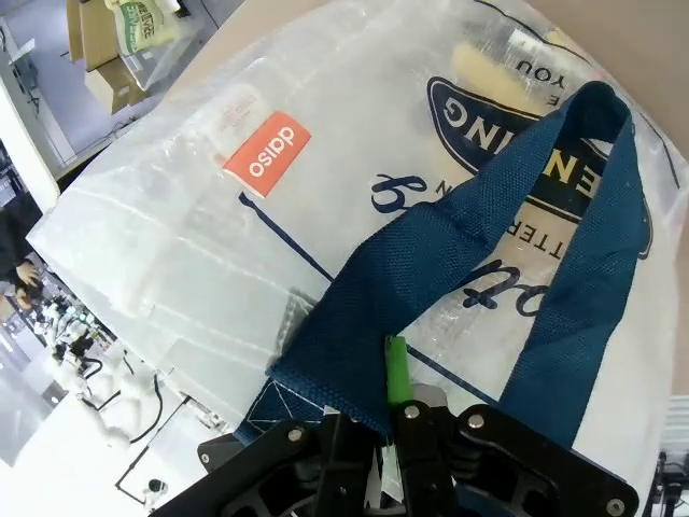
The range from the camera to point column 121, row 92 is 68 in.
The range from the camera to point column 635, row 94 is 8 in.
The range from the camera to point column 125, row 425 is 82 in.
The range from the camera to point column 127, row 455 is 89 in.
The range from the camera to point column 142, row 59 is 65 in.
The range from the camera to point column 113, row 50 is 59 in.
